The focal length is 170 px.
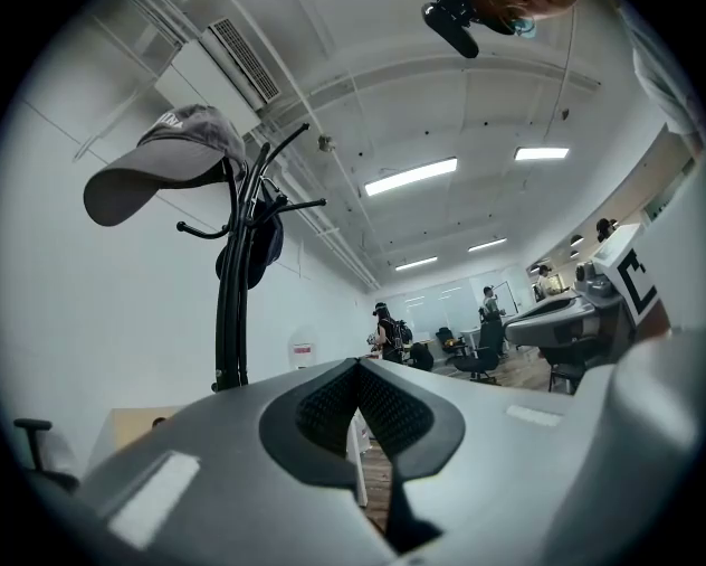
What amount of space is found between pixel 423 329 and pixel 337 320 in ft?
8.821

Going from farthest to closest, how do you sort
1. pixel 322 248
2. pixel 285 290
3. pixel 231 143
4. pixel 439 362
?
pixel 439 362
pixel 322 248
pixel 285 290
pixel 231 143

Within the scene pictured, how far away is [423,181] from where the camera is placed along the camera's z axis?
270.3 cm

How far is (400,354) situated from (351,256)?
1936mm

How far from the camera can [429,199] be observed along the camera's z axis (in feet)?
10.387

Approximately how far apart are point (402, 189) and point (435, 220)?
5.107 ft

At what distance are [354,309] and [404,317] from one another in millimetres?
1590

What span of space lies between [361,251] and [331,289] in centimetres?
150.8

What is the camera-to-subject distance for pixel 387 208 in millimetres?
3298

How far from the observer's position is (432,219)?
12.593 feet

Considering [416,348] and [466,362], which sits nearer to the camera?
[466,362]

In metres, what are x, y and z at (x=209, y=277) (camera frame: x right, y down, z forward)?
(-1.120, -0.033, 1.088)

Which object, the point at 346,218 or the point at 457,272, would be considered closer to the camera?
the point at 346,218

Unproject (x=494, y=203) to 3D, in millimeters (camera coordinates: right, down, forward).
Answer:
(3612, -2026, 3302)

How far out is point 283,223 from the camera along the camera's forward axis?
214.8 centimetres

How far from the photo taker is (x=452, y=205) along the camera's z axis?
337.3 cm

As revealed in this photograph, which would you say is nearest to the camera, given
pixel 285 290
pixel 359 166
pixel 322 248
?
pixel 285 290

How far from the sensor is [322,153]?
1986mm

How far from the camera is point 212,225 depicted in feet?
3.814

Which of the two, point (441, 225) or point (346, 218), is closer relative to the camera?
point (346, 218)

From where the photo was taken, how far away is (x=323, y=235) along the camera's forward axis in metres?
2.464

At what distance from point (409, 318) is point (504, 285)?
116.22 inches

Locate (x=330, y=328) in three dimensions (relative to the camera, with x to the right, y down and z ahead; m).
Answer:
(-0.376, 0.746, 2.714)
